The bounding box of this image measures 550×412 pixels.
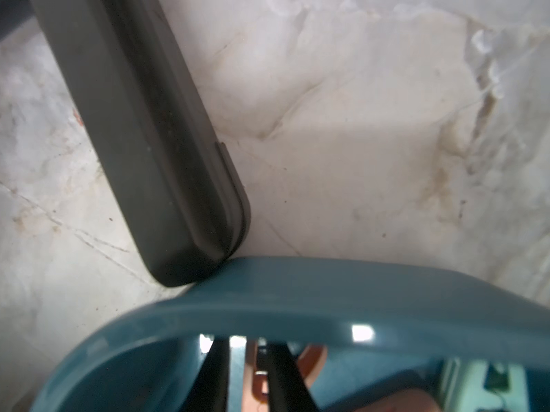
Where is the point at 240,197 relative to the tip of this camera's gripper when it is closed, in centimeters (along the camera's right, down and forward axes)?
(-0.5, -5.4, 0.1)

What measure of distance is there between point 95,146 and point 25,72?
0.09m

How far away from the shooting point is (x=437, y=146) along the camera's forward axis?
99mm

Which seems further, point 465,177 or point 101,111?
point 465,177

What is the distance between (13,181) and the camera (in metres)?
0.11

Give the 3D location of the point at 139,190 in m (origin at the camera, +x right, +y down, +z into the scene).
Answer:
(-0.040, -0.004, 0.063)

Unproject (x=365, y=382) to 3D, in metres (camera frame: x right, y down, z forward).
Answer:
(0.039, 0.073, 0.108)

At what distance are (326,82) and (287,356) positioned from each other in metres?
0.10

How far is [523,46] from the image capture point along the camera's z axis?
9.5 cm

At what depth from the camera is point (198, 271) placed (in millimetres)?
69

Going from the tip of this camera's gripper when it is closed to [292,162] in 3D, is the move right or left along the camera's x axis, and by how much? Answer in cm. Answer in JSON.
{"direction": "right", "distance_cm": 1.7}

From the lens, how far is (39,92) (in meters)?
0.10

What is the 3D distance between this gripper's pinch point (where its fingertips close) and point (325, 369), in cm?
4.0

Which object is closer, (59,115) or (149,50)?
(149,50)

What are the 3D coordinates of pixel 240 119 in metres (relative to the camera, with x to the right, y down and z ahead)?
(-0.016, -0.036, 0.100)

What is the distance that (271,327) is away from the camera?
0.131 feet

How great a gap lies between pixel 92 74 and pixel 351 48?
0.09 m

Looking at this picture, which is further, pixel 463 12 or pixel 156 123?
pixel 463 12

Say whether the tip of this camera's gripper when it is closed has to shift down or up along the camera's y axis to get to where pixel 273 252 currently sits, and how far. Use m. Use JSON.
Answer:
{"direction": "up", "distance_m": 0.030}

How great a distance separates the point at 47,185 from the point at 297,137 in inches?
5.03

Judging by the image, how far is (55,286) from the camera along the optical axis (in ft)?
0.37

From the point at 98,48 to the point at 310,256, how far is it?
102mm

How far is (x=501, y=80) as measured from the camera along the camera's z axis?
0.10 metres

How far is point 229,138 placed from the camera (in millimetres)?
101

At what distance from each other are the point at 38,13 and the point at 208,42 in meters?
0.06
